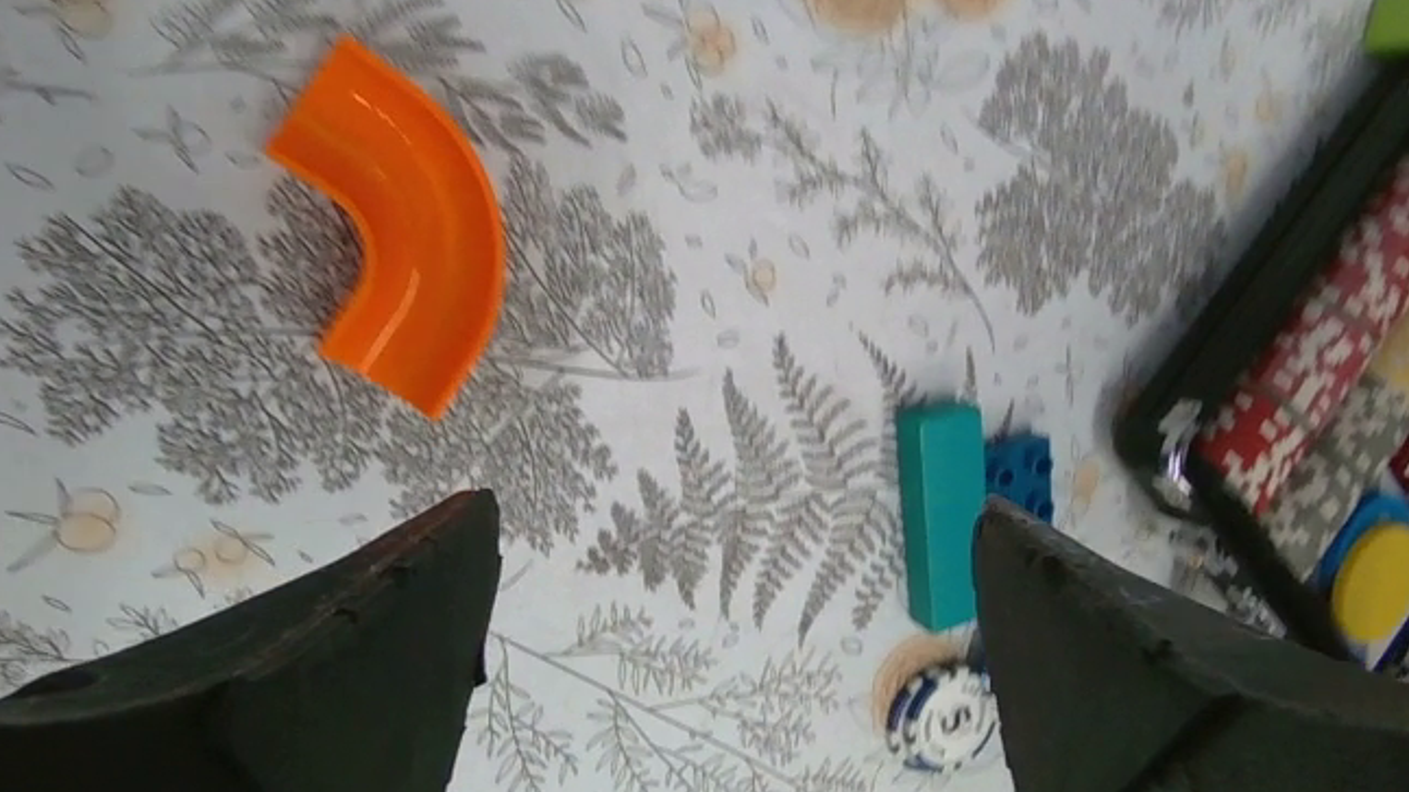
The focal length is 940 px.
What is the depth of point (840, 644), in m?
0.313
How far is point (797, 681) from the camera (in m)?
0.308
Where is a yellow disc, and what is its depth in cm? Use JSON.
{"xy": [1381, 568], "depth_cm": 37.4}
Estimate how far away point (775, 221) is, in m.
0.274
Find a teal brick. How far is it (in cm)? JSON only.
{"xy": [938, 426], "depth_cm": 29.8}
